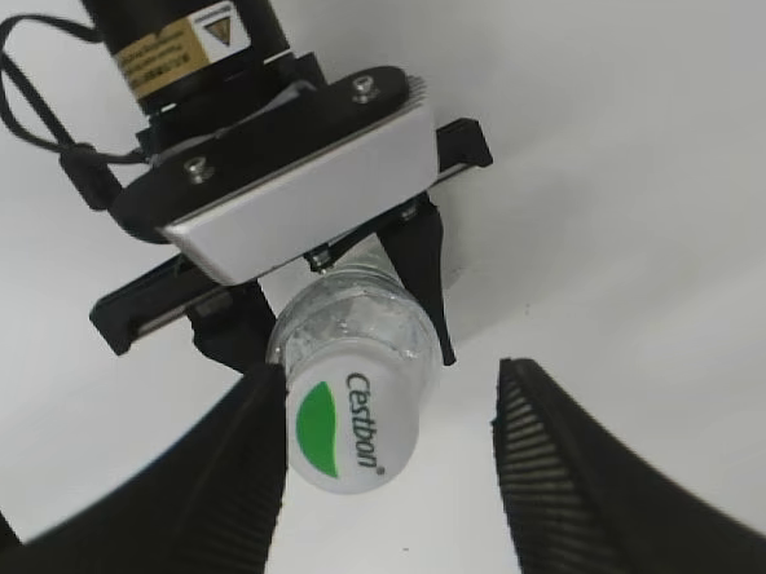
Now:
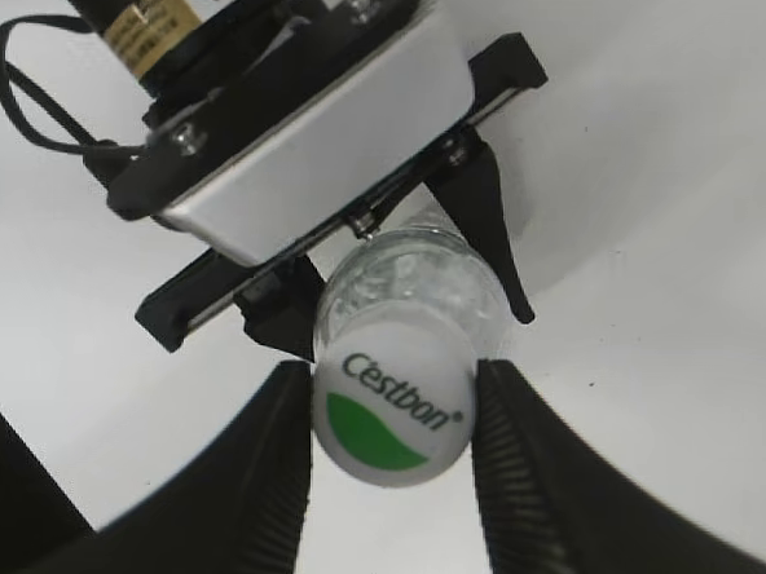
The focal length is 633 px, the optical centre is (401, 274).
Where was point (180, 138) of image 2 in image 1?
[191, 169]
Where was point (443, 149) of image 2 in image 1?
[398, 205]
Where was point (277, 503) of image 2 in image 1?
on the gripper
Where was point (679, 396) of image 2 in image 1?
hidden
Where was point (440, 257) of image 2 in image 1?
[386, 300]
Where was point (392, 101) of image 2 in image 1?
[375, 168]
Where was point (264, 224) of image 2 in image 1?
[250, 250]
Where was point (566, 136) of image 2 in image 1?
[501, 209]
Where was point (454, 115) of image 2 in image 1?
[421, 186]
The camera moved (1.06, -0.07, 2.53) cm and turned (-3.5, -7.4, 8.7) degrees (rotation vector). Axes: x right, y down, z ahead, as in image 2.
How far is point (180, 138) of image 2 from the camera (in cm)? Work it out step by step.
Same point in image 1: (191, 169)
Lens distortion: small
With the camera's turn undone = (191, 169) rotated by (3.5, 7.4, -8.7) degrees = (261, 160)
Shift in x = 261 - 180 = 81 px
Pixels from centre = 261 - 401 = -140 px
Depth = (focal length · move right - pixels from centre · move ahead) / shift = (633 · 1.06 - (-140) · 2.53) / 81 = (670.98 - (-354.2)) / 81 = 1025.18 / 81 = 12.7 cm
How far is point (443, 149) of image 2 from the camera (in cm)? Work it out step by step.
Same point in image 1: (398, 205)
Lens distortion: small
With the camera's turn undone = (398, 205) rotated by (3.5, 7.4, -8.7) degrees = (467, 160)
Shift in x = 467 - 443 = 24 px
Pixels from centre = 467 - 401 = 66 px
Depth = (focal length · move right - pixels from centre · move ahead) / shift = (633 · 1.06 - 66 · 2.53) / 24 = (670.98 - 166.98) / 24 = 504 / 24 = 21.0 cm
